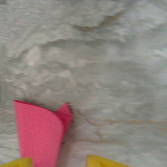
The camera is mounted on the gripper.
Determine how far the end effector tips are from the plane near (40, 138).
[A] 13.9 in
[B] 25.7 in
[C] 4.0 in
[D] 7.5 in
C
